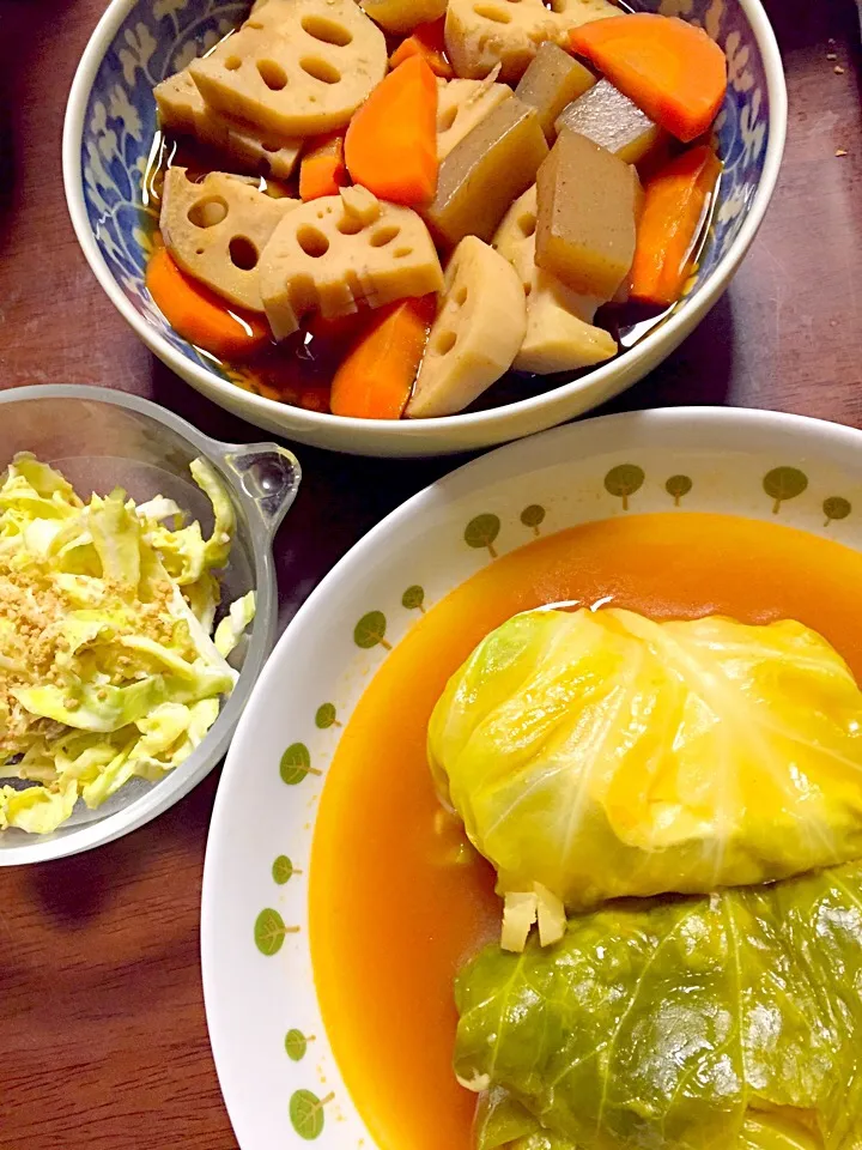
Operator: is the carrot slice near (x=672, y=225) further away than 45 cm from cam
Robot: no
Operator: How far off is the carrot slice near (x=672, y=225) from the glass dish handle near (x=266, y=478)? I need it in centimetres. Number only.
Robot: 10.6
Operator: Range to the glass dish handle? I need it in centimetres. Number only.
Robot: 32.0
Operator: What distance separates the point at (x=797, y=442) from the camera? I need it in centimetres. Number only.
Robot: 31.8
Operator: Checking: how far is the point at (x=536, y=62) from my camera right now? I need it in centimetres. Number only.
Robot: 31.6
Operator: Measure the point at (x=194, y=727) to the point at (x=284, y=80), straight line. I need it in centimetres. Number only.
Robot: 14.8
Operator: Give the depth of the point at (x=284, y=80) relative to the camera. I need it in centimetres. Number only.
Robot: 31.8
